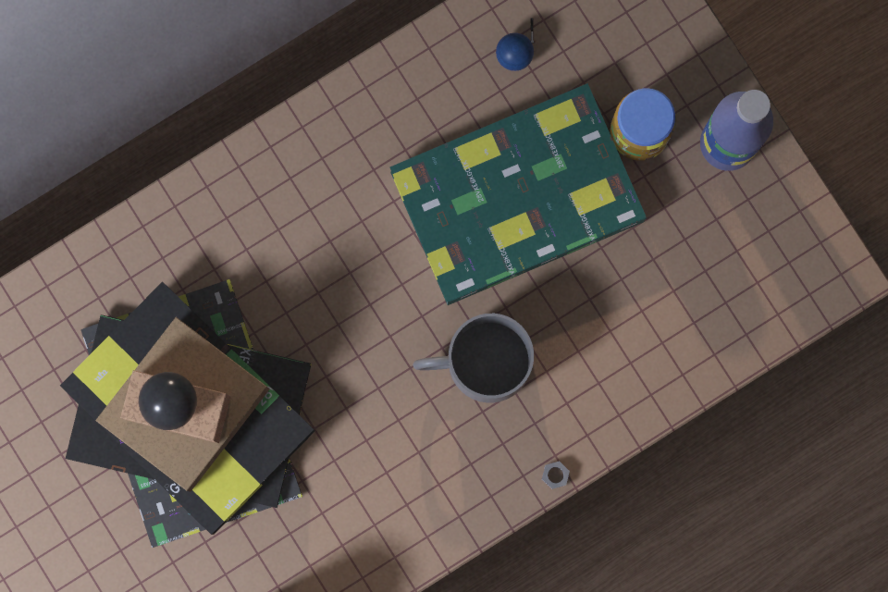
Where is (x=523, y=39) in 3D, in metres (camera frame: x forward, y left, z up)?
(2.668, -0.082, 0.267)

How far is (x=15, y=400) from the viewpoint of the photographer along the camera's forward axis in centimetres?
266.8

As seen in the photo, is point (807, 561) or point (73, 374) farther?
point (807, 561)

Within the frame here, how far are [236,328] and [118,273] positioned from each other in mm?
138

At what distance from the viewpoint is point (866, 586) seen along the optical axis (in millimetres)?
3369

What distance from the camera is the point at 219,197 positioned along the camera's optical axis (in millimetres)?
2688

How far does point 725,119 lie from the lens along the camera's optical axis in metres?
2.53

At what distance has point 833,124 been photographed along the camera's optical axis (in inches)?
135.00

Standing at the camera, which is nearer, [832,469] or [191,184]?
[191,184]

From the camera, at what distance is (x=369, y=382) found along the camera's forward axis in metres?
2.67

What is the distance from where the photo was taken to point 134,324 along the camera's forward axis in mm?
2620

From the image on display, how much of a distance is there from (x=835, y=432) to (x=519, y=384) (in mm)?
920

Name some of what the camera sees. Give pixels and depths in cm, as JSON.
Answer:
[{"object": "jar", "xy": [643, 124], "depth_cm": 259.4}, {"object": "nut", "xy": [561, 468], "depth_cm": 264.6}]

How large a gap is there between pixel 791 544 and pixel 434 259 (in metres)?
0.94

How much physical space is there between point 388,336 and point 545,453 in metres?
0.20

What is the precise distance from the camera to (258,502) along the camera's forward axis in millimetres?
2634

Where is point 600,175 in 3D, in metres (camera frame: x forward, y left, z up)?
(2.653, -0.162, 0.125)
